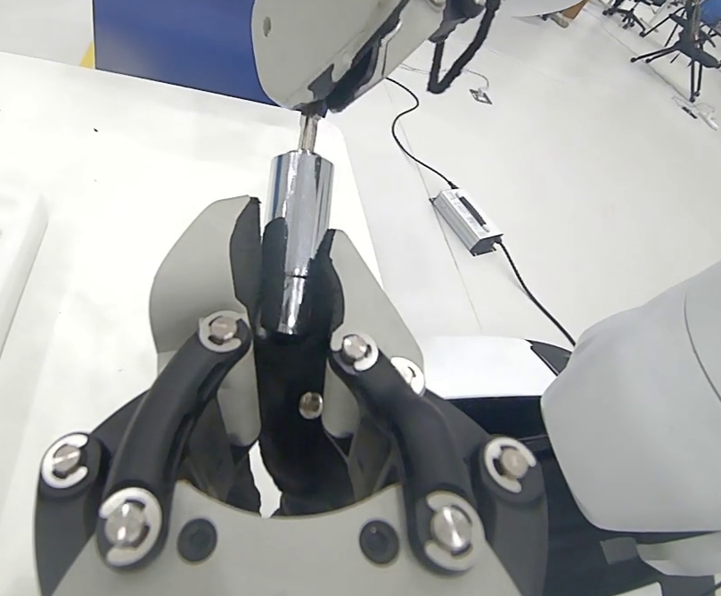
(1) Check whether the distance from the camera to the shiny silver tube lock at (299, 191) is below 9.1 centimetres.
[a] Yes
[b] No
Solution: b
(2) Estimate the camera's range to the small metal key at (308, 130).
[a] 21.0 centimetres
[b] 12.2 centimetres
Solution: b
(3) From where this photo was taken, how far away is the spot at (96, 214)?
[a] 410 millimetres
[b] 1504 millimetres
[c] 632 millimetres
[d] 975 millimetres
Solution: a
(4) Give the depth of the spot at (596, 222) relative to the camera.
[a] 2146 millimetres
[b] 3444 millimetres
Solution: a
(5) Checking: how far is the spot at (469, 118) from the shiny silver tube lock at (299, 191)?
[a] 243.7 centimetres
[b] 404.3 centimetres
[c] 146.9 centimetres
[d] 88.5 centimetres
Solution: a
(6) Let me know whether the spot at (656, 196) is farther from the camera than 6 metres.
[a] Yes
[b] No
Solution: b
